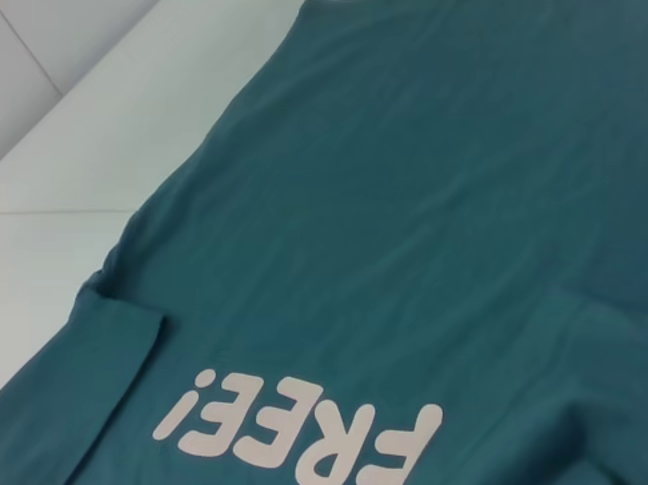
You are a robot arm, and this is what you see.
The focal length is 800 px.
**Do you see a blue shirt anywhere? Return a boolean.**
True

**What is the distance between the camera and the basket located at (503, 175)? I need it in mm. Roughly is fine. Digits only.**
Not in this picture

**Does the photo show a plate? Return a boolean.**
False

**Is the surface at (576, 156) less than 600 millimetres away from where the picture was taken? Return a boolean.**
True

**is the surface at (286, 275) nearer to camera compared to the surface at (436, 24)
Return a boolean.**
True

